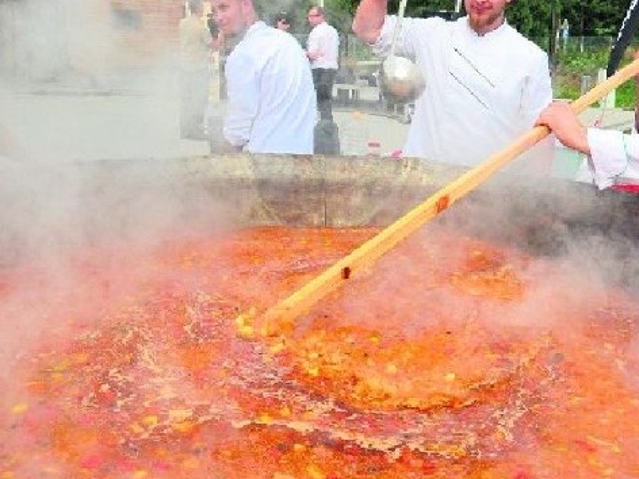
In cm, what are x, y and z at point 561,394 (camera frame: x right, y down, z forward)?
(65, 42, 186)

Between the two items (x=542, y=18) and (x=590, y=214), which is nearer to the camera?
(x=590, y=214)

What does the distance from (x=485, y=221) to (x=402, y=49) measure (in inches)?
50.5

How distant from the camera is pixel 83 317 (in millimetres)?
2259

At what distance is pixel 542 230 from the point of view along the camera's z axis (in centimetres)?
282

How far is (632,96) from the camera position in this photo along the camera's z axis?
15.8 m

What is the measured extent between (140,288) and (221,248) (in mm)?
524

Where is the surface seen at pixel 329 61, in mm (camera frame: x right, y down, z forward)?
(168, -2948, 11244)

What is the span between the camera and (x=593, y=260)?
264 cm

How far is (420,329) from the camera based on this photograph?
2206mm

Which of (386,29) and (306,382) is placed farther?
(386,29)

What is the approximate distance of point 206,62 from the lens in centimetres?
875

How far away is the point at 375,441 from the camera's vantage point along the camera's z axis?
1.61m

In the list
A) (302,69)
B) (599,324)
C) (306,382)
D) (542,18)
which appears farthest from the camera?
(542,18)

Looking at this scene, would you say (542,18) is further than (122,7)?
Yes

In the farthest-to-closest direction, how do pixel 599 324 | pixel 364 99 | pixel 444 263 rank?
pixel 364 99
pixel 444 263
pixel 599 324

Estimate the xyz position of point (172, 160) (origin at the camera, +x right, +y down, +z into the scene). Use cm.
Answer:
(-66, -35, 306)

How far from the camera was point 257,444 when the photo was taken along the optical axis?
1.59m

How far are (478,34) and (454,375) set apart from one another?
2.12m

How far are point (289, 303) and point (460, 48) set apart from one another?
1.96 meters

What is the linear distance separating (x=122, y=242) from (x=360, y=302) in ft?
3.83

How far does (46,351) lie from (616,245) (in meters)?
2.00

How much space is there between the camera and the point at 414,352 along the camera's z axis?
2.06 metres
